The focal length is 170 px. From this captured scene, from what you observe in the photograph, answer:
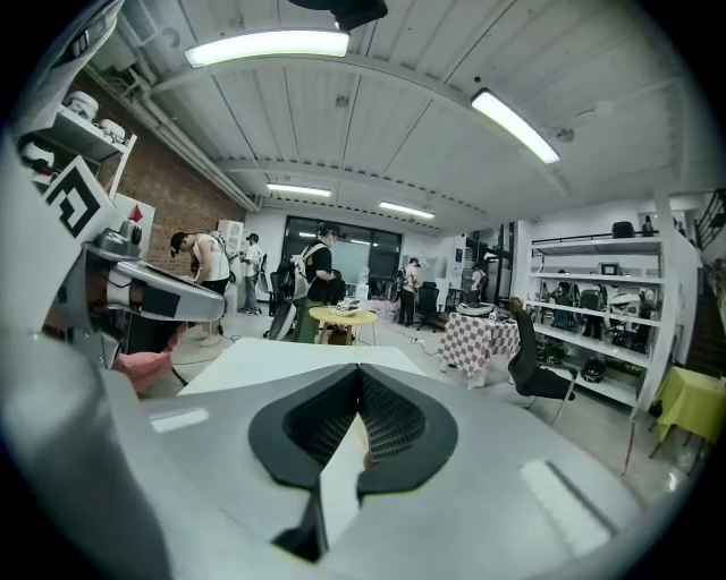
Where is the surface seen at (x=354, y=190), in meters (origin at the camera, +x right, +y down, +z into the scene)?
(-0.170, -2.153, 3.625)

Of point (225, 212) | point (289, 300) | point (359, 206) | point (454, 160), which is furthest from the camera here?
point (359, 206)

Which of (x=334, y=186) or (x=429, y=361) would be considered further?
(x=334, y=186)

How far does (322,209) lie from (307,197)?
583 mm

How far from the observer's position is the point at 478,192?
8.862 feet

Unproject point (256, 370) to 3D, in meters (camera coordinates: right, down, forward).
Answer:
(-0.282, 0.232, 0.390)

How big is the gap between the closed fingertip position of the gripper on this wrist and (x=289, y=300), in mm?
1671

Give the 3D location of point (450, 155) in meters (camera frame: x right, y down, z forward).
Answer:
(1.298, -1.890, 1.984)

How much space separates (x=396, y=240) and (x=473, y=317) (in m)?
3.76

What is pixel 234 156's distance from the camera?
232.9 cm

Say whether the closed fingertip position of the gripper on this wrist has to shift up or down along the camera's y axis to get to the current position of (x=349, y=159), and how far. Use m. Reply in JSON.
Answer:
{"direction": "up", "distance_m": 2.153}

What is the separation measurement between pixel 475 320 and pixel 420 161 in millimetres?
2436

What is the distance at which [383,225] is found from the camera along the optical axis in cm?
488.8

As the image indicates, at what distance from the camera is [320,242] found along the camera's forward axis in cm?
169.9

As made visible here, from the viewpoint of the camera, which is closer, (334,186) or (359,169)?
(359,169)

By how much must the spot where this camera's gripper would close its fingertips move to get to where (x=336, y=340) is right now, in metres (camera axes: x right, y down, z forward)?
(-0.251, 0.508, 1.562)

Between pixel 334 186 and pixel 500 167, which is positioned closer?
pixel 500 167

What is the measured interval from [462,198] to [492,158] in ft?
4.58

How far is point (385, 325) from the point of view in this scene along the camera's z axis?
382.8cm

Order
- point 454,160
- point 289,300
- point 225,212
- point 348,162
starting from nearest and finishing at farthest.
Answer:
point 289,300
point 454,160
point 348,162
point 225,212

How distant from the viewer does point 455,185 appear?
2696 mm

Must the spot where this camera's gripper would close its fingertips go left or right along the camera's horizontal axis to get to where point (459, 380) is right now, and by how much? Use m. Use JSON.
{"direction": "right", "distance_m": 1.239}

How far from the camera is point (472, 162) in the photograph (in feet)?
6.51

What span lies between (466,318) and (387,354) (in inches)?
60.93

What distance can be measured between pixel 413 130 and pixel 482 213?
2864mm

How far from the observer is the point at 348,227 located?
484.2 cm

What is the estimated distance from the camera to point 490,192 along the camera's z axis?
101.19 inches
